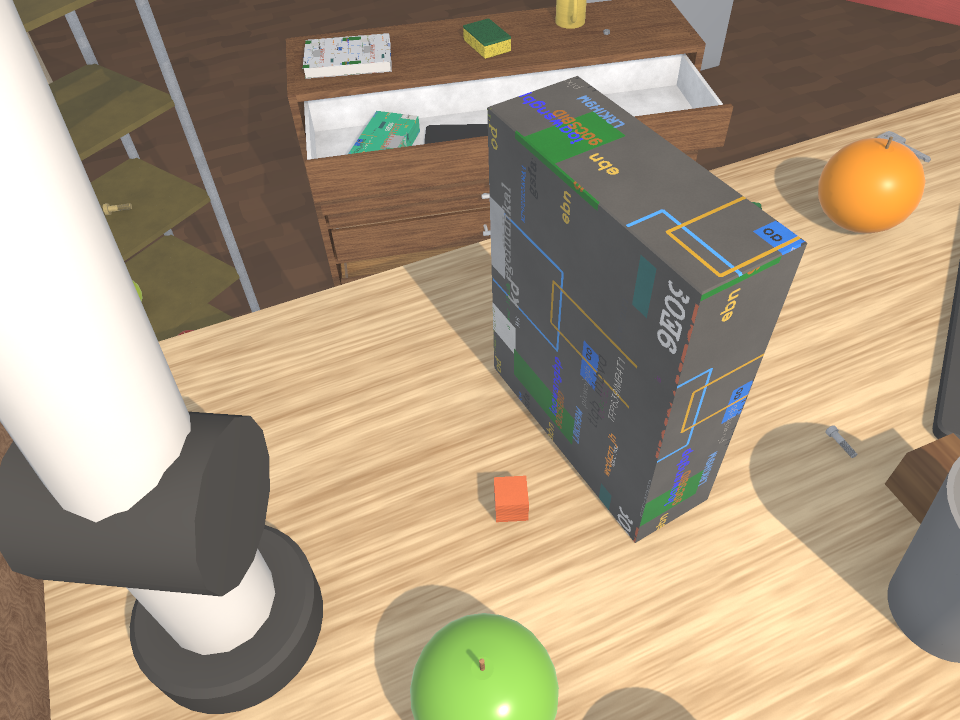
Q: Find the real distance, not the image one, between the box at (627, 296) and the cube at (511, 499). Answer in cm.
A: about 17.3 cm
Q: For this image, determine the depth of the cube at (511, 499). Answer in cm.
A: about 47.3 cm
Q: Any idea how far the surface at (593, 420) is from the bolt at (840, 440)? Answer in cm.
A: about 19.0 cm
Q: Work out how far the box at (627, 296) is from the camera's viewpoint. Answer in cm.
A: about 35.8 cm
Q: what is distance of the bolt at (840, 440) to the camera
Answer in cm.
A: about 51.2 cm
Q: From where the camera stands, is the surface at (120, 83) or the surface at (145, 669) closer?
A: the surface at (145, 669)
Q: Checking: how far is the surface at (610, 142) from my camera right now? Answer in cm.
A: about 37.8 cm
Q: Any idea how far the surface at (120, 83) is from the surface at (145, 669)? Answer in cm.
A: about 132.9 cm
